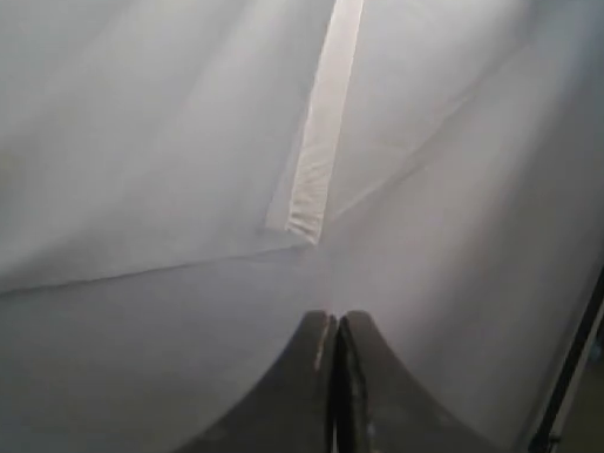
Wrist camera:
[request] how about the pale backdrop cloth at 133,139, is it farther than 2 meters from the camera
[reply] No
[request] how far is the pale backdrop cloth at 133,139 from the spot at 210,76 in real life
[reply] 0.161 meters
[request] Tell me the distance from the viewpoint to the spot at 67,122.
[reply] 0.916 meters
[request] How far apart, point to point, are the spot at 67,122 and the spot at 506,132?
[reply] 0.697 meters
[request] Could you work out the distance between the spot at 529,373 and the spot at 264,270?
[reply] 0.529 meters
